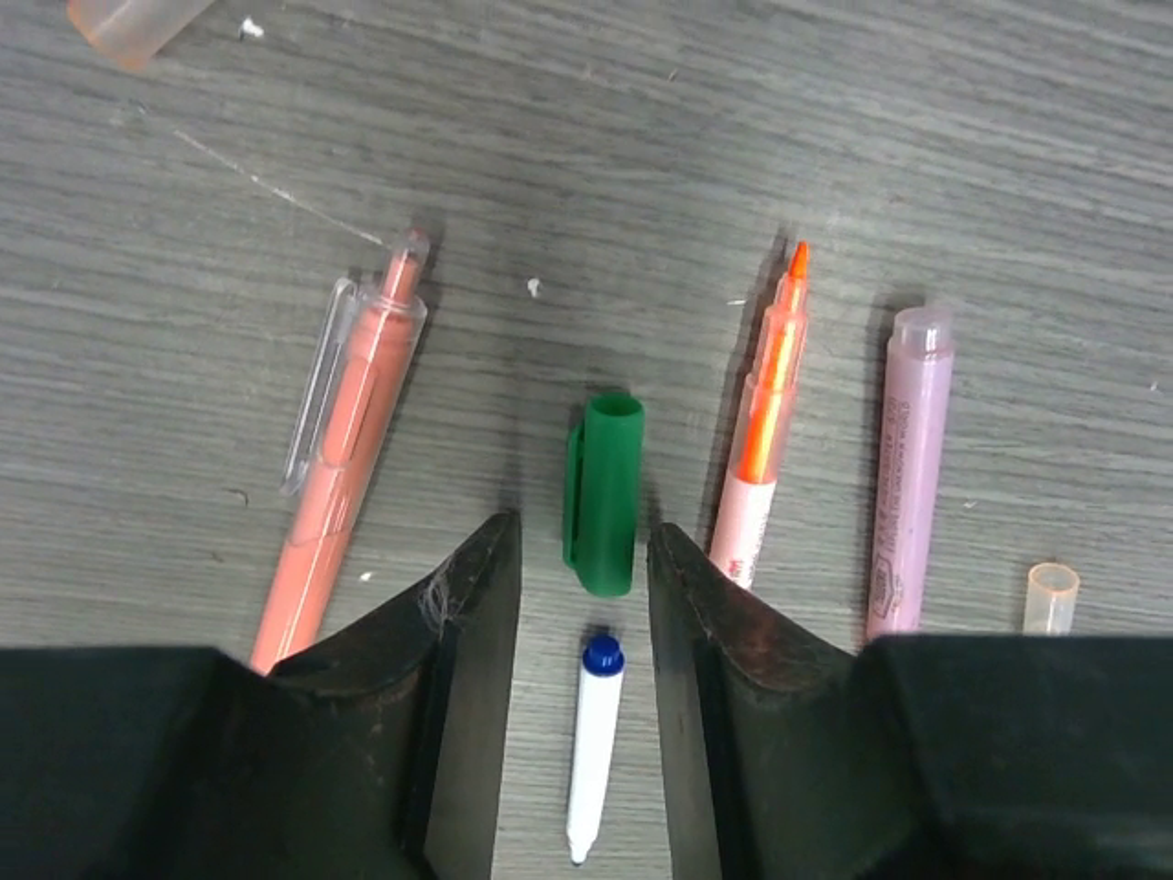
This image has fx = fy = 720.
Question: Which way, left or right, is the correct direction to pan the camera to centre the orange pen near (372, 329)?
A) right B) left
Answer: B)

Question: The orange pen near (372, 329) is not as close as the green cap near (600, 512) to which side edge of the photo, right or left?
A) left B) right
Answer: B)

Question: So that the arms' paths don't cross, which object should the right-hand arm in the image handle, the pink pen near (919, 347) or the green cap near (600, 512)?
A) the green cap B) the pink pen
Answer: B)

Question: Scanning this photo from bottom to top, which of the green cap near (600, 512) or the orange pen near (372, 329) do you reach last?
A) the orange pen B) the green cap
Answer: A)

